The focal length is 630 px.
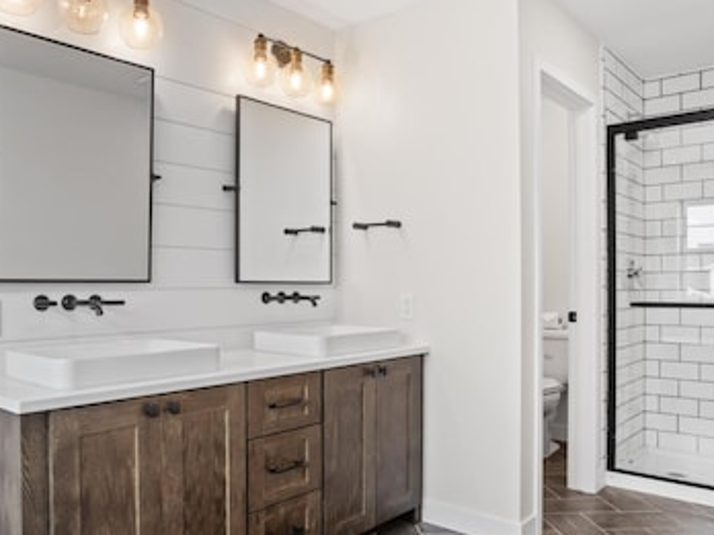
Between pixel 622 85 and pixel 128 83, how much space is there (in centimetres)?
310

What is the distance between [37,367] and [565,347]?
143 inches

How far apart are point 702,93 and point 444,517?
3.19 metres

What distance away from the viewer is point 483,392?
297 centimetres

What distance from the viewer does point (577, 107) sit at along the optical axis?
3696 millimetres

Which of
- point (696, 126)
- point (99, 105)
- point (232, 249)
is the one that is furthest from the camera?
point (696, 126)

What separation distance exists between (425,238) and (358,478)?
1.20m

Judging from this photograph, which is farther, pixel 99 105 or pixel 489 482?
pixel 489 482

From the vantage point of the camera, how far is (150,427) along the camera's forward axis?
189 cm

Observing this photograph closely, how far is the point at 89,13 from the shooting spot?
7.53 feet

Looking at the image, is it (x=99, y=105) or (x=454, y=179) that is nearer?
(x=99, y=105)

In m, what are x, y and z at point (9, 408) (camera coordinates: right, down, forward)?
(-0.94, 0.38, 1.58)

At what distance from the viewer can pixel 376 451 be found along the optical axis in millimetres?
2813

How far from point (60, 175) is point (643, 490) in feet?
11.4

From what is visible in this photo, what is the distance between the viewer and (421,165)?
3.19m

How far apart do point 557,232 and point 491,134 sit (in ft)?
7.37

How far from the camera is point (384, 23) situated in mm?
3373

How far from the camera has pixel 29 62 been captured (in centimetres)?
214

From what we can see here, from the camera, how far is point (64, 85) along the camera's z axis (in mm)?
2237

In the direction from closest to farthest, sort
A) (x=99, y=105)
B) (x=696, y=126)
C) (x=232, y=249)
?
(x=99, y=105)
(x=232, y=249)
(x=696, y=126)

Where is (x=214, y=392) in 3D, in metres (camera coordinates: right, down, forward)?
(-0.49, 0.43, 2.10)

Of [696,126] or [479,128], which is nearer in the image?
[479,128]

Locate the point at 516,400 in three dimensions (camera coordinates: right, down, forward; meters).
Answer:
(0.70, 0.60, 2.86)
